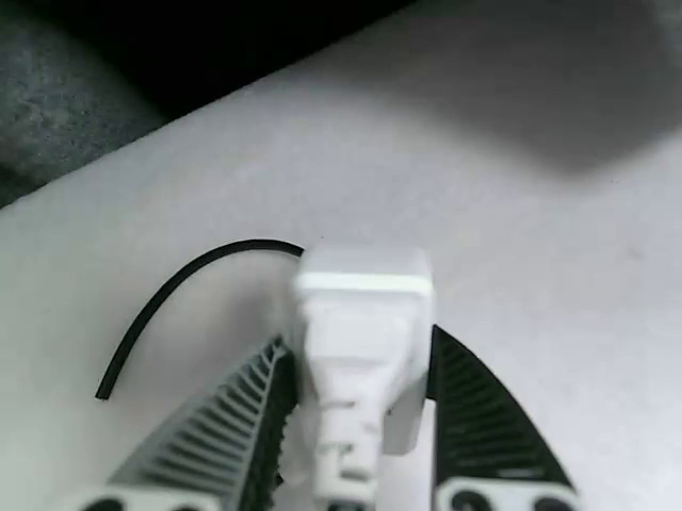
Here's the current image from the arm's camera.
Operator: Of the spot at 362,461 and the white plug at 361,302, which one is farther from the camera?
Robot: the white plug at 361,302
